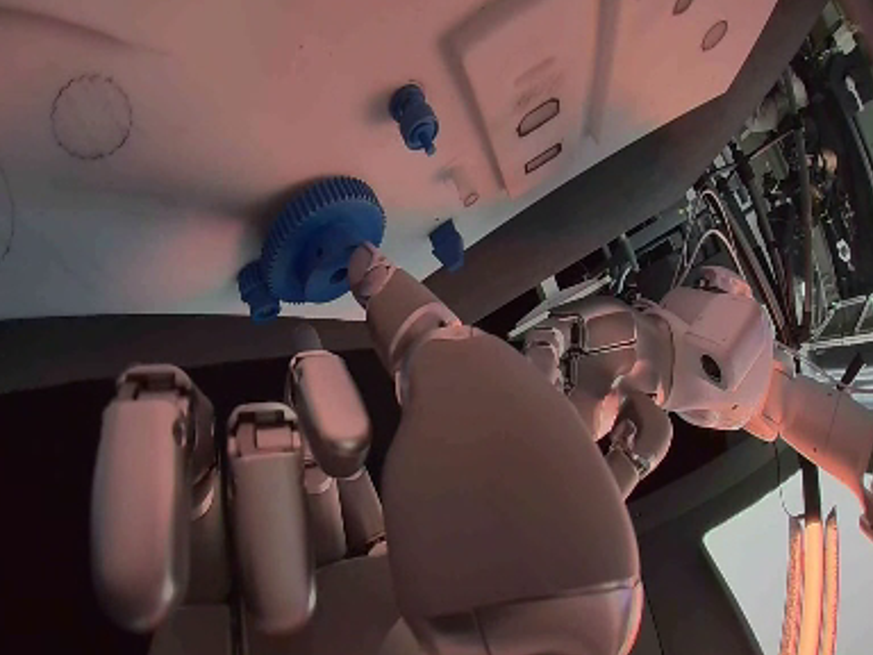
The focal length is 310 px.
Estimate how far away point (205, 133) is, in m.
0.070
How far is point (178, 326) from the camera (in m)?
0.154
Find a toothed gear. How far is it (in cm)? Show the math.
Position in the image: (308, 249)
Edges: (281, 296), (363, 182)
Span in the image = sqrt((363 - 281)**2 + (296 - 182)**2) = 140 px
Real span ~ 5.8 cm
Depth = focal length * real span / span in the image = 310 * 5.8 / 140 = 12.8 cm
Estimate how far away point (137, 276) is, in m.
0.099
